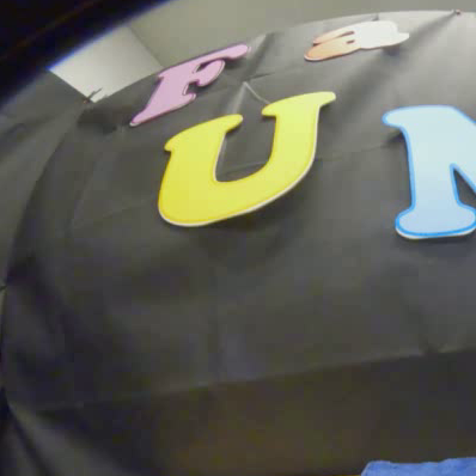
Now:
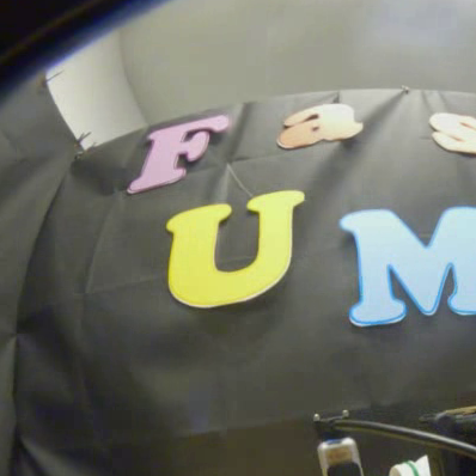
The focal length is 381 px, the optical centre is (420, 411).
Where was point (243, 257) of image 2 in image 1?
[252, 163]
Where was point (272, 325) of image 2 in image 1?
[287, 242]
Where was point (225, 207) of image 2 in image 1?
[235, 117]
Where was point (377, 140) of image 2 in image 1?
[428, 49]
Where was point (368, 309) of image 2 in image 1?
[424, 216]
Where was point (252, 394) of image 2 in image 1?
[257, 336]
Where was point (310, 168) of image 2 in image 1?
[344, 74]
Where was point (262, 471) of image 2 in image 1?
[270, 442]
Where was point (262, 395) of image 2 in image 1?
[270, 337]
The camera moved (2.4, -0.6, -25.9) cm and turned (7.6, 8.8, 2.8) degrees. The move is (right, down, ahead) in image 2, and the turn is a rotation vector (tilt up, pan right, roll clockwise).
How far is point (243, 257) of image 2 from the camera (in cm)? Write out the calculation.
Match in image 1: (252, 163)
Lens distortion: too large to triangulate
Estimated depth ~ 75.5 cm
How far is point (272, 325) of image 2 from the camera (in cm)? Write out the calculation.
Match in image 1: (287, 242)
Lens distortion: too large to triangulate
Estimated depth ~ 77.1 cm
